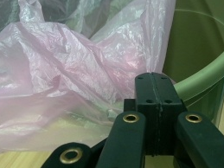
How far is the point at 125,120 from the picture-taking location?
0.244ft

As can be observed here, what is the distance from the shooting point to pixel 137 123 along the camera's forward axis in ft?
0.236

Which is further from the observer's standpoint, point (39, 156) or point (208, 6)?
point (39, 156)

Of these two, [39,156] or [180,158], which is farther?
[39,156]

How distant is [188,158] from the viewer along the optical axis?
0.232 feet

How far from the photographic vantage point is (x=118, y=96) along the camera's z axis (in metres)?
0.151

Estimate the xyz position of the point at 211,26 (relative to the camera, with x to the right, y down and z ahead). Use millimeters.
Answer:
(118, -68, 210)

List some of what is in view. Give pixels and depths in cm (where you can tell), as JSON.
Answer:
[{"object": "bag", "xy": [51, 69]}, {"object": "bin", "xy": [212, 38], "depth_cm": 21.5}]

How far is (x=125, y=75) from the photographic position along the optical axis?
0.157 meters

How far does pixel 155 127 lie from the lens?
84 millimetres

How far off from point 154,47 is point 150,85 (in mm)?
60

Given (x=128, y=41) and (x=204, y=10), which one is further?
(x=204, y=10)

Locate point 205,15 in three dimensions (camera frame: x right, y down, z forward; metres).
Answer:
(0.112, -0.082, 0.213)

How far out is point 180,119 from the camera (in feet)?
0.235

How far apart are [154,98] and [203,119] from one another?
0.024 meters

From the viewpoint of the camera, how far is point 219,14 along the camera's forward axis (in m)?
0.192

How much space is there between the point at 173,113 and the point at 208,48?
0.603 feet

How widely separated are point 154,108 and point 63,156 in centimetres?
4.2
